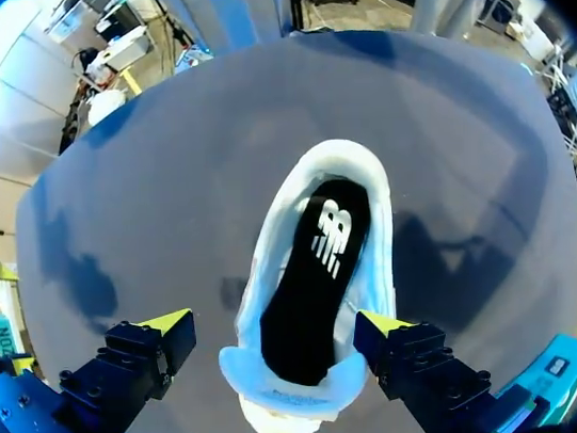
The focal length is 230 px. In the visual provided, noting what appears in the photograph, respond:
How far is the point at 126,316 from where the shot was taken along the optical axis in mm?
232

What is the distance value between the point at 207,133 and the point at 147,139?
102 mm

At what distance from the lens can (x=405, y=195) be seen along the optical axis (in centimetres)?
22.2

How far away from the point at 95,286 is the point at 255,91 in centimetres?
37.5

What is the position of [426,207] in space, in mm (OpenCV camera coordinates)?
(153, -12, 218)

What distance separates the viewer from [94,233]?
0.256 metres

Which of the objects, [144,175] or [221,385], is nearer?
[221,385]

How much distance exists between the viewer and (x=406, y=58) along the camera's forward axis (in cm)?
24.8

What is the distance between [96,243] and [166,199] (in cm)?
15.9

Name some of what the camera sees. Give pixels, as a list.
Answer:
- black insole (319, 276)

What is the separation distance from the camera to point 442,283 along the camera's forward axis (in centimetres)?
20.4

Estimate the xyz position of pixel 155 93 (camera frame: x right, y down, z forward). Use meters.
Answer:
(-0.211, -0.204, 0.279)

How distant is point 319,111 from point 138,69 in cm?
206.2

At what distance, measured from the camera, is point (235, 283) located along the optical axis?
22.6 centimetres

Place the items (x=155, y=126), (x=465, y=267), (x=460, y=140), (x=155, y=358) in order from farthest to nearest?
(x=155, y=126) > (x=460, y=140) > (x=465, y=267) > (x=155, y=358)

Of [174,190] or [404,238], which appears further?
[174,190]

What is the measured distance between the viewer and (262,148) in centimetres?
24.4

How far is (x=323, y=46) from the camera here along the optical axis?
26.0 centimetres
